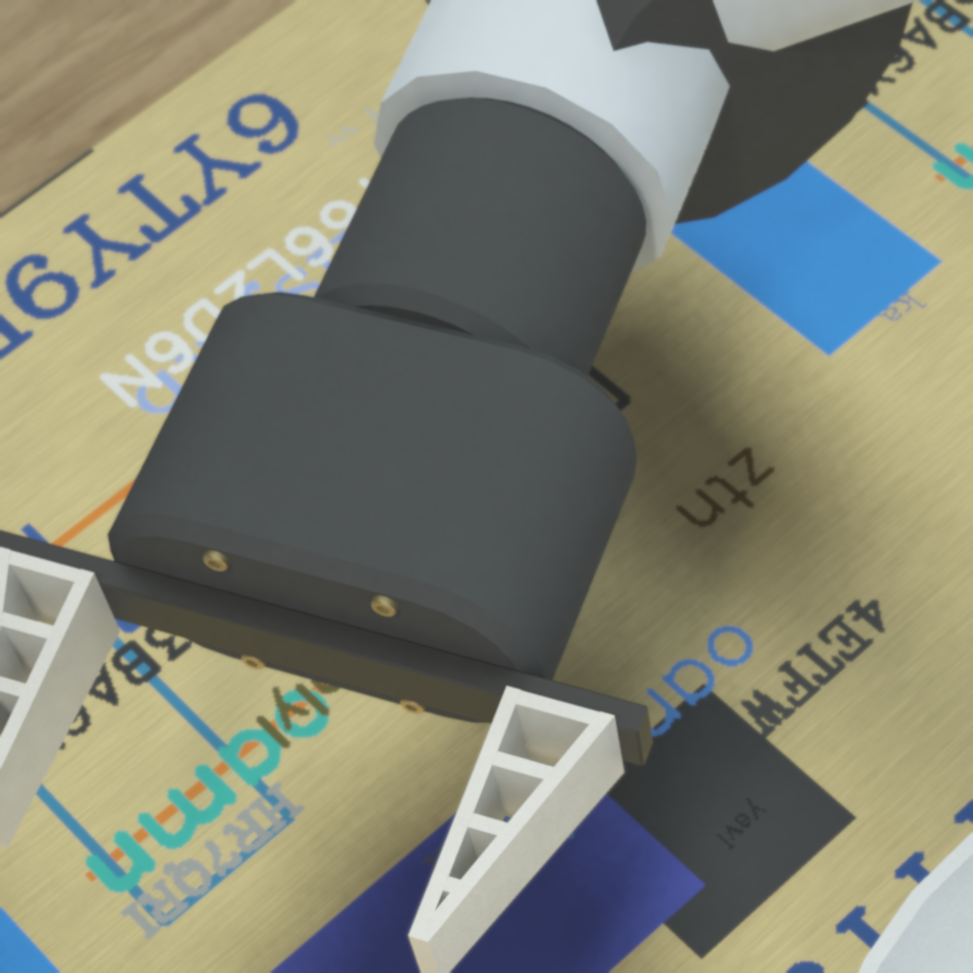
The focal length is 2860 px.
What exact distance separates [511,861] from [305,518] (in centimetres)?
7.4

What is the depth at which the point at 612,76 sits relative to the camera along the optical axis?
1.882ft

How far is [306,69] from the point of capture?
765 mm

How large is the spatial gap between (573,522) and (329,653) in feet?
0.170

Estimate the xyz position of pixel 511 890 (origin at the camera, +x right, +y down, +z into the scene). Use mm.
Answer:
(4, 73, 516)

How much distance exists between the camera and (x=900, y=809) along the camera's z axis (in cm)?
63.0

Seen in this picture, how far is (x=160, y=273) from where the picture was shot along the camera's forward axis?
731 millimetres

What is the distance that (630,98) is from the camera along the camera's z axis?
574 mm

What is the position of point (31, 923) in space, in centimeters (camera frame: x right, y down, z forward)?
(-10.1, 9.7, 63.4)

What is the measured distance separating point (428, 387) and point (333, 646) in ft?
0.171

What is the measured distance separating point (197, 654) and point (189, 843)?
0.049 meters

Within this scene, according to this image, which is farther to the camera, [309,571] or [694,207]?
[694,207]

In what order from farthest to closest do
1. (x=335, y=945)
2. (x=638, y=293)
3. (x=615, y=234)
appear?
(x=638, y=293)
(x=335, y=945)
(x=615, y=234)

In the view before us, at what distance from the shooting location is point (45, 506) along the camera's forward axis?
2.279ft

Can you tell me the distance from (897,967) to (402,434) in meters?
0.137

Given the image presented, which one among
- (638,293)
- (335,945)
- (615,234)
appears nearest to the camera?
(615,234)

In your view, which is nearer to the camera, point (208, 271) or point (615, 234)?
point (615, 234)

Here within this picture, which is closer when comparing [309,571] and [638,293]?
[309,571]

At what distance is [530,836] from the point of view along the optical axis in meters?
0.510

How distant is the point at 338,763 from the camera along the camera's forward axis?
64.9 centimetres

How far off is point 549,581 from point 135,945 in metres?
0.158

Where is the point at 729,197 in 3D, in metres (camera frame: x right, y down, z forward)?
(0.054, -0.064, 0.636)

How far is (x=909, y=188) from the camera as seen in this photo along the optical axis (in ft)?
2.377
